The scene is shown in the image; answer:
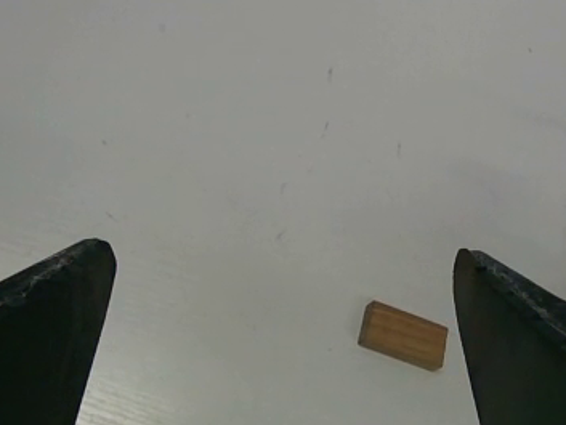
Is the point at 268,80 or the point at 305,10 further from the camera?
the point at 305,10

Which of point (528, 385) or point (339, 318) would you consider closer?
point (528, 385)

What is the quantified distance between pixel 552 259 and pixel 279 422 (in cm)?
26.6

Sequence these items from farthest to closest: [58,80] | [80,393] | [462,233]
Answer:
1. [462,233]
2. [58,80]
3. [80,393]

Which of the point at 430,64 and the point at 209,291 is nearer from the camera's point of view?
the point at 209,291

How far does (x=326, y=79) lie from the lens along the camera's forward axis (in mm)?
521

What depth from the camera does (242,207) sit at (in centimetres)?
45.4

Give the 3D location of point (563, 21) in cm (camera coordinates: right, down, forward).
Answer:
(29.4, -20.0, 64.1)

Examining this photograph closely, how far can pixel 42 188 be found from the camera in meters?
0.420

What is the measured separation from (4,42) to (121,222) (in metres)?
0.162

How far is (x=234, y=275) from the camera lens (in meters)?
0.433

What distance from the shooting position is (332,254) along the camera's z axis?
45.9 cm

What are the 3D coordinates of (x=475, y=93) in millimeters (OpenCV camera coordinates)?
(175, -108, 563)

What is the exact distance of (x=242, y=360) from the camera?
412 mm

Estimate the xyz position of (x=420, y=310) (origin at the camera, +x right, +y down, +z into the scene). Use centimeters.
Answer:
(10.1, 7.1, 46.1)

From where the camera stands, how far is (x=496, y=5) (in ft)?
2.038

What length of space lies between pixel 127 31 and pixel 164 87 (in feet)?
0.187

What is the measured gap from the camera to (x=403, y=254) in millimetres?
475

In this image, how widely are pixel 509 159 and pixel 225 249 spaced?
0.881 feet

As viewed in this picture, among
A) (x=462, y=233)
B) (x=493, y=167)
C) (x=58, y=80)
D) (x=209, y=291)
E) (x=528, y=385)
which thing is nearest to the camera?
(x=528, y=385)

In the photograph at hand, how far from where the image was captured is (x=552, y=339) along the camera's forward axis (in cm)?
9.1

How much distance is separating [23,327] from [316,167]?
1.271ft

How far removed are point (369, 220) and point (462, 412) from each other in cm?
15.1
